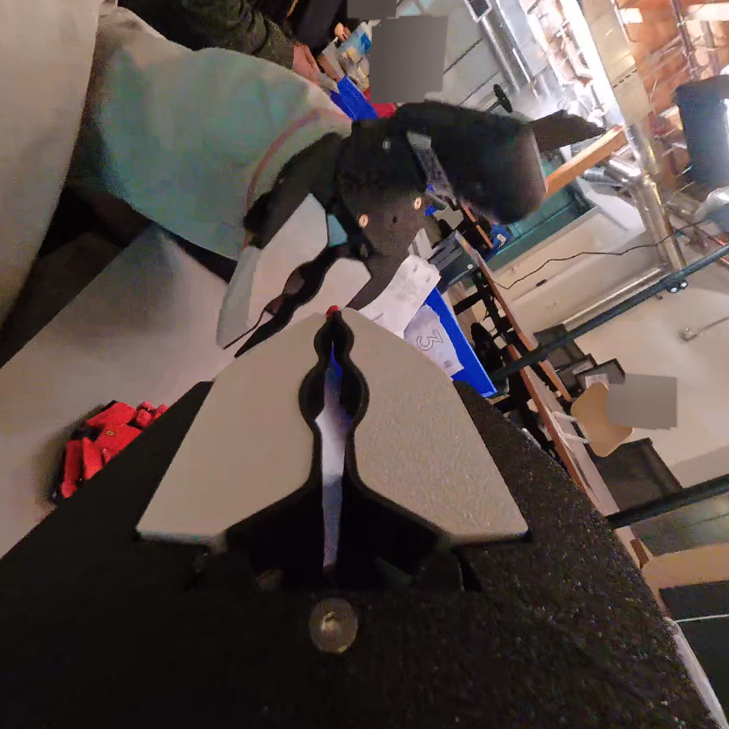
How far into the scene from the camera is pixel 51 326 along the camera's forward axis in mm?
232

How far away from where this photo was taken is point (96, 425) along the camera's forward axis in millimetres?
213

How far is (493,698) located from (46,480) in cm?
22.7

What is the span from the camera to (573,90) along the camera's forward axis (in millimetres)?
4776

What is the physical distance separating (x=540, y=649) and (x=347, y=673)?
0.90 inches

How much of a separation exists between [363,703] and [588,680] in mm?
25

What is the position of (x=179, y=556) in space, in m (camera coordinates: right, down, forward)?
(-0.028, 0.028, 0.061)

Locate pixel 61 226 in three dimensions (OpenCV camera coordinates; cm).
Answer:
(-26.4, -12.2, 33.3)

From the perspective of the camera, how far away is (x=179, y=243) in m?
0.367

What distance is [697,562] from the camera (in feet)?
1.651

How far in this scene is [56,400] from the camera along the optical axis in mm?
216

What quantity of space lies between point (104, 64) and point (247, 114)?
97 millimetres

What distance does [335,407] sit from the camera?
1.482 feet

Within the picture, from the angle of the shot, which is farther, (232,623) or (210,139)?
(210,139)

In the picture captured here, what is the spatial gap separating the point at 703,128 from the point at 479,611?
109.4cm

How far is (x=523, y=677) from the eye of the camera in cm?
4.9

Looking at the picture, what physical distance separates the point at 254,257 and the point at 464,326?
4.159 meters

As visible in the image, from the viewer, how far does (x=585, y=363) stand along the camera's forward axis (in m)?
3.303

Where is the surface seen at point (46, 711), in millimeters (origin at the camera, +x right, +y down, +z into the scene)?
(-34, 36, 43)
